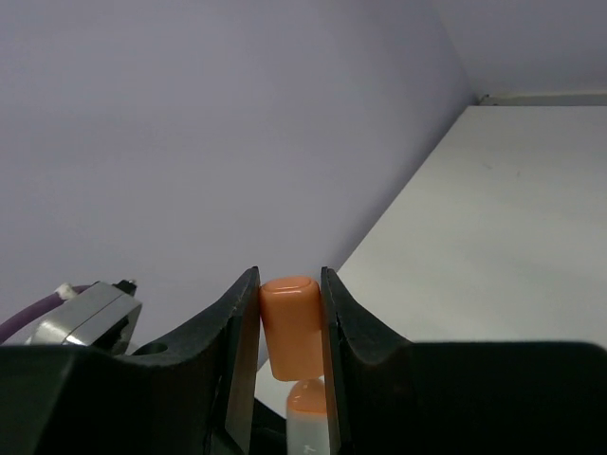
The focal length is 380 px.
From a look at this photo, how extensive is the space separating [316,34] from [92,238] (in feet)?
1.391

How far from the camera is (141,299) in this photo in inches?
21.00

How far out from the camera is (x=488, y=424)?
0.099 feet

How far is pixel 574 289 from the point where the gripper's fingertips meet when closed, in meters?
0.389

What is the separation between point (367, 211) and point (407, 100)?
20.7cm

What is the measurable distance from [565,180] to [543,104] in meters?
0.183

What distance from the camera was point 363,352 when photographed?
0.231ft

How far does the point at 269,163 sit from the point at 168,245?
19.1 centimetres

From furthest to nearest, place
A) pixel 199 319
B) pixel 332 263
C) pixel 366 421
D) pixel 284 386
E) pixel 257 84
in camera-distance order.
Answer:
pixel 332 263 → pixel 284 386 → pixel 257 84 → pixel 199 319 → pixel 366 421

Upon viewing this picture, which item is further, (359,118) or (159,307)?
(359,118)

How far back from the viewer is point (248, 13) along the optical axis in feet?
1.637

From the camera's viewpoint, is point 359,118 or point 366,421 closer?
point 366,421

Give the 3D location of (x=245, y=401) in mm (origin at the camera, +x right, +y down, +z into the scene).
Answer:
(-16, 46, 100)

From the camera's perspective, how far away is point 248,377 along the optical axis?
0.345 feet

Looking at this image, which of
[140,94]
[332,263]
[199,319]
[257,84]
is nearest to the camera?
[199,319]

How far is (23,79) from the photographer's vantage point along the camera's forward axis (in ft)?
1.338

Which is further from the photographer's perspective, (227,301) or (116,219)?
(116,219)

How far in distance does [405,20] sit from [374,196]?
0.971 feet

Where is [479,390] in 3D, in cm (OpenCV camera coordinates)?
(1.5, 1.4, 3.2)

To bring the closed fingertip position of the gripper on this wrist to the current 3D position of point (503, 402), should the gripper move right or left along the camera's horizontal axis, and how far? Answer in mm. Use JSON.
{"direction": "right", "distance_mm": 22}

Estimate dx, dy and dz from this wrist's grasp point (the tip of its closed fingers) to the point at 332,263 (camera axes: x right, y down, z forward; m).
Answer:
(0.054, 0.042, 0.528)

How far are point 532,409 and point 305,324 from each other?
115 mm

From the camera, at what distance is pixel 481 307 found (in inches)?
17.86

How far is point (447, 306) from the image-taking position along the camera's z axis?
1.586 ft

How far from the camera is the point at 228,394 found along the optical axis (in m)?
0.078

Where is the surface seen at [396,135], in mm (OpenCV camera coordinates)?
(163, -170, 668)

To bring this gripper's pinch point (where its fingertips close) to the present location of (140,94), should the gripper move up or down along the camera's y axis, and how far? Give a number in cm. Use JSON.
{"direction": "up", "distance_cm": 19.0}
